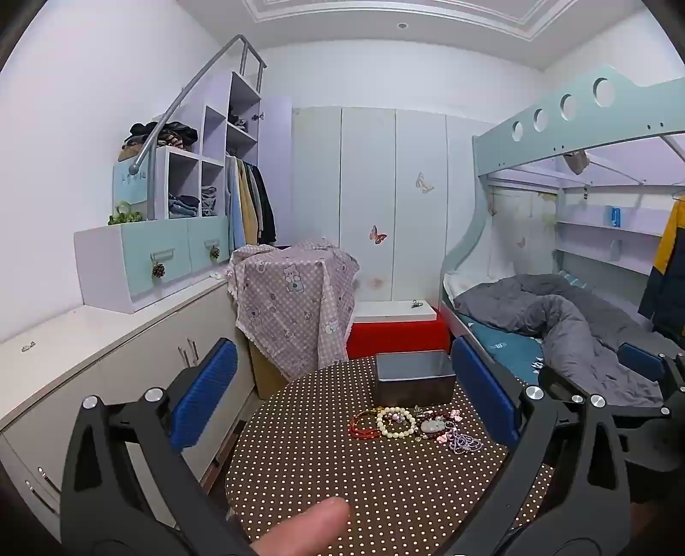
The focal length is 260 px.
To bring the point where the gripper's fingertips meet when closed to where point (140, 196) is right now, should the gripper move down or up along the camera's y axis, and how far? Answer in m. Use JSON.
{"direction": "up", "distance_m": 0.304}

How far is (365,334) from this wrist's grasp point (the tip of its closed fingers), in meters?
1.587

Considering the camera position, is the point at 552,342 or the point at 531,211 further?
the point at 531,211

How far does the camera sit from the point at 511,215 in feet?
5.917

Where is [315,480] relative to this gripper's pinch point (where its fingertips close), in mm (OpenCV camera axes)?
(-38, 256, 135)

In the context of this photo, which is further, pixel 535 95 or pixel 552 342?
pixel 535 95

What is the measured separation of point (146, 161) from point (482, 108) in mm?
2287

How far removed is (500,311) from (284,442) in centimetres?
139.9

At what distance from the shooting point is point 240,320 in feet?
3.982

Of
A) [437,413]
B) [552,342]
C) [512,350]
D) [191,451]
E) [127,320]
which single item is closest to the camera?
[437,413]

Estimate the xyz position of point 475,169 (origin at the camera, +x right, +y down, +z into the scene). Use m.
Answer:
(1.004, -0.734, 1.762)

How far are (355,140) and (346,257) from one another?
86.4 cm

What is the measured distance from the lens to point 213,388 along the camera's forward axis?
86 mm

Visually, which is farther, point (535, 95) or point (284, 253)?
point (535, 95)

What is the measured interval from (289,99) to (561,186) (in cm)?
237.9

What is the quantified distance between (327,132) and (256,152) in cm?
53.7

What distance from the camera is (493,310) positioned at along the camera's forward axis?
136.0cm

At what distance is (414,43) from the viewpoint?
1.599 meters

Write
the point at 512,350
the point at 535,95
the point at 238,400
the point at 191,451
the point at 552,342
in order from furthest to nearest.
the point at 535,95, the point at 238,400, the point at 512,350, the point at 552,342, the point at 191,451

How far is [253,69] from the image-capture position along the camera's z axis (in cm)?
164.8

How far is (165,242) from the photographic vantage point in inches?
32.68

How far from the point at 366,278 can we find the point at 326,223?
0.502 m

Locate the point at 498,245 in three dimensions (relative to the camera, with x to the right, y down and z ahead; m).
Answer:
(1.230, -0.152, 1.853)

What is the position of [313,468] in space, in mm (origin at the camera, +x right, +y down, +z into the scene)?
(-43, 286, 289)

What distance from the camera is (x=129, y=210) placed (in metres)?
0.796

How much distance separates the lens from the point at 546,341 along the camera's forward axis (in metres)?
0.949

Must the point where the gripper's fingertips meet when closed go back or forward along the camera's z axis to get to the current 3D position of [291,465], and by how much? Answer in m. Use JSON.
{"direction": "forward", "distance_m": 0.162}
